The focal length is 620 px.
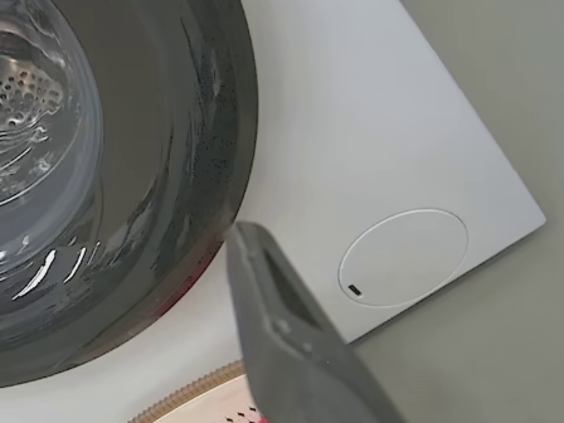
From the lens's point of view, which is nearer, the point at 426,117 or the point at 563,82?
the point at 426,117

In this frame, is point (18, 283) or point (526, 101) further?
point (526, 101)

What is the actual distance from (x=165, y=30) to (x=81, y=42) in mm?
53

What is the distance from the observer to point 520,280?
60.2 centimetres

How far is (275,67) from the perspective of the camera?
43.5 centimetres

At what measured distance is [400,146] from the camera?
509 mm

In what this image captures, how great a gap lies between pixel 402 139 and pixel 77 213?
25.0 cm

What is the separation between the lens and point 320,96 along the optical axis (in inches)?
18.15

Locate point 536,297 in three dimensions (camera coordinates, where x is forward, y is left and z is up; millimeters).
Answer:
(585, -201, -69)

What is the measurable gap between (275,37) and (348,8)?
5.0 cm

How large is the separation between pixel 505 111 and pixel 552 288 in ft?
0.715

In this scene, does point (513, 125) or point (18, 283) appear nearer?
point (18, 283)

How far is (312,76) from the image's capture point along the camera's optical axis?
0.449 meters

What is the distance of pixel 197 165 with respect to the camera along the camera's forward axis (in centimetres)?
42.0

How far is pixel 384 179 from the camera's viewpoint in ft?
1.720

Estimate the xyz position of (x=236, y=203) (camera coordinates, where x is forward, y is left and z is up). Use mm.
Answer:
(449, 33, 6)

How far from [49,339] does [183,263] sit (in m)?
0.121

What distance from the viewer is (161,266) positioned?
1.499 feet

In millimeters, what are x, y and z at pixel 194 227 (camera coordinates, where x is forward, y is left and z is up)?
(449, 62, -11)

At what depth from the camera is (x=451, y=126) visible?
511 millimetres

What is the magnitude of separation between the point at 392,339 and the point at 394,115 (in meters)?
0.239
